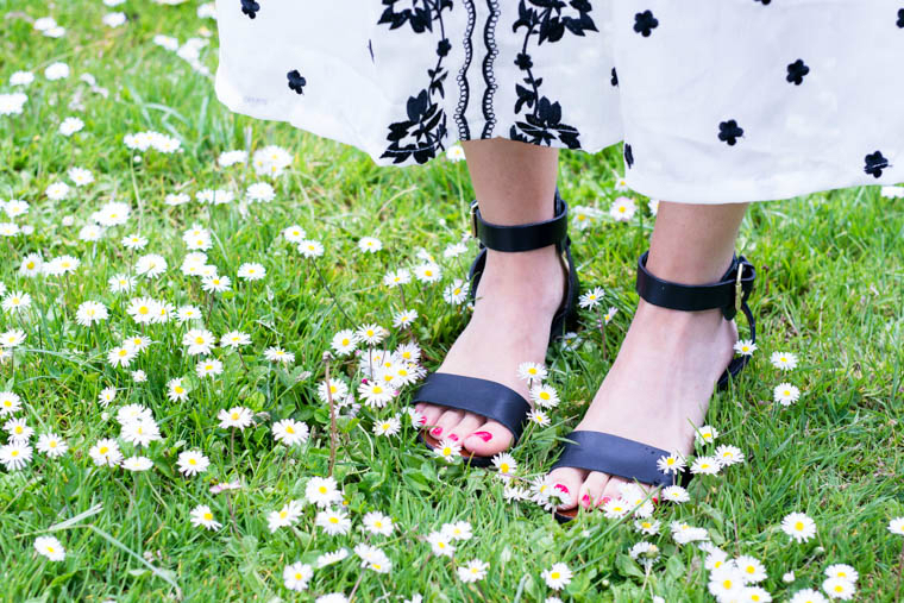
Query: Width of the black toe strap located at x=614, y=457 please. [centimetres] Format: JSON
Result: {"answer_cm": 2.8}
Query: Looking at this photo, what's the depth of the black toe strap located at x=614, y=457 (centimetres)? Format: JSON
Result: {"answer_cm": 99.0}
